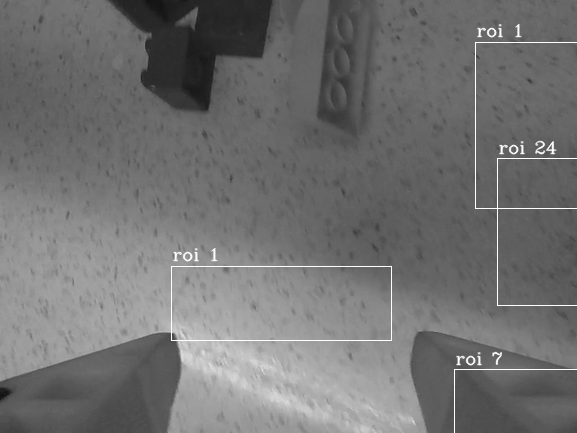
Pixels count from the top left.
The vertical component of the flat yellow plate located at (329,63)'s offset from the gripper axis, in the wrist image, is 66mm up.
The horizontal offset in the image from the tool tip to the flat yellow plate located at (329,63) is 15mm right.
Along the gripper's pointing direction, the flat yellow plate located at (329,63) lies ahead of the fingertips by 99mm.
